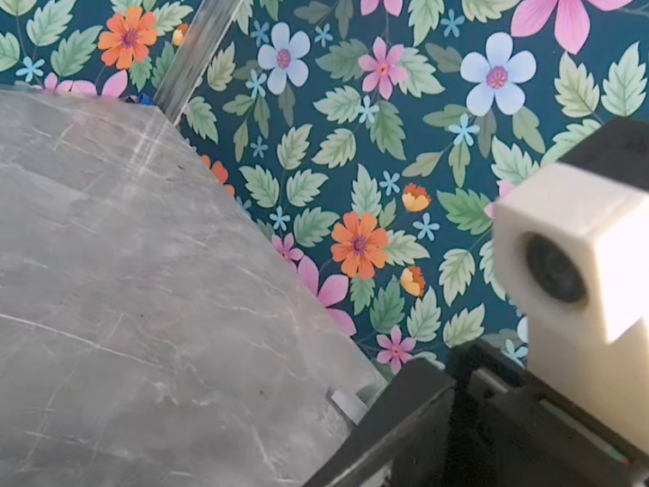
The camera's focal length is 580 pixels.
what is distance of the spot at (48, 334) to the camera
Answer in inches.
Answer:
Somewhere near 18.8 inches.
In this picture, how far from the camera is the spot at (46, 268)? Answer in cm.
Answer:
It's roughly 52.6 centimetres from the lens.
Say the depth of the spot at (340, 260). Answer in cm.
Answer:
Roughly 81.3 centimetres.
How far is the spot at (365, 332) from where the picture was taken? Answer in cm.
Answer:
Approximately 80.5 centimetres.
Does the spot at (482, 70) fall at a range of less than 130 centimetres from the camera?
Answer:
yes
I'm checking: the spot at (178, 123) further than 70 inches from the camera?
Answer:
no
